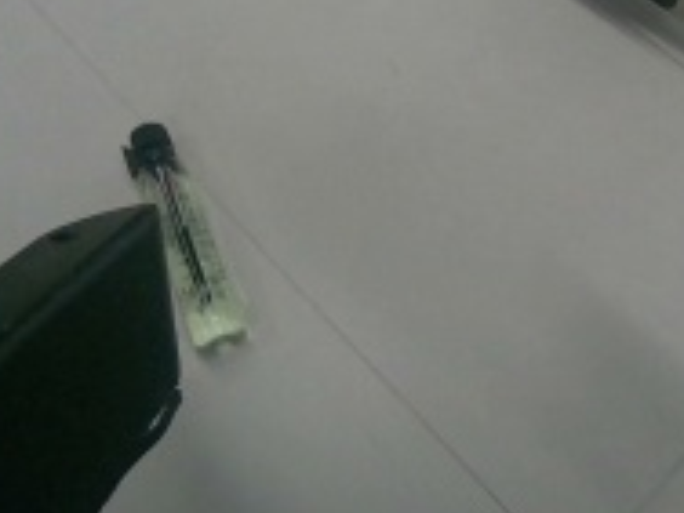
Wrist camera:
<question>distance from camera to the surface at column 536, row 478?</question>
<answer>Approx. 145 millimetres</answer>
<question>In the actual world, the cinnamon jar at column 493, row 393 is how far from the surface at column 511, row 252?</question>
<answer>I don't see the cinnamon jar anywhere in the frame.</answer>
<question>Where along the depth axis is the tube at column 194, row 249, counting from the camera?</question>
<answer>Approx. 169 millimetres</answer>
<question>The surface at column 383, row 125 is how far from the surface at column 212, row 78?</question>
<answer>Approx. 43 millimetres</answer>
